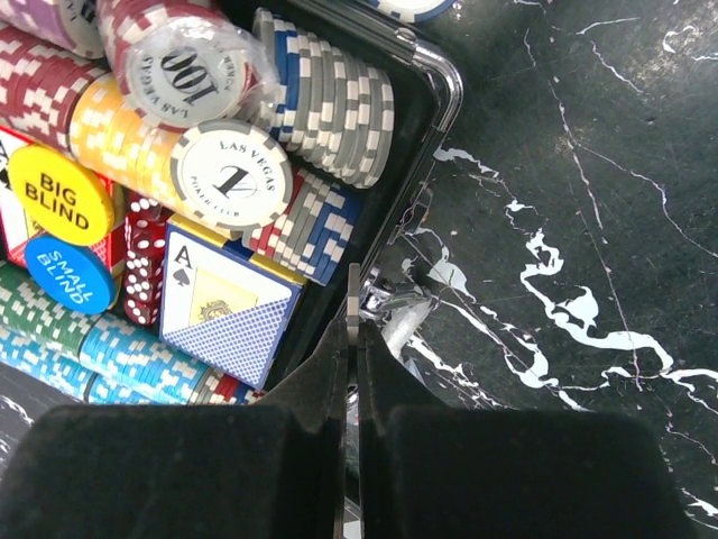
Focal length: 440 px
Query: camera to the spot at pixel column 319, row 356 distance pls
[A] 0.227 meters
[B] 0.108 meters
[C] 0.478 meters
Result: [B] 0.108 meters
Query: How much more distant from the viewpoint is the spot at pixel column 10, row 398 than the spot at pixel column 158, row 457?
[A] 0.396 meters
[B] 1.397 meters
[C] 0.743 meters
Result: [A] 0.396 meters
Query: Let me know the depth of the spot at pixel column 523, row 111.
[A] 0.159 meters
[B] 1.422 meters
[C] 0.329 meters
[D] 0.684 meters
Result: [A] 0.159 meters
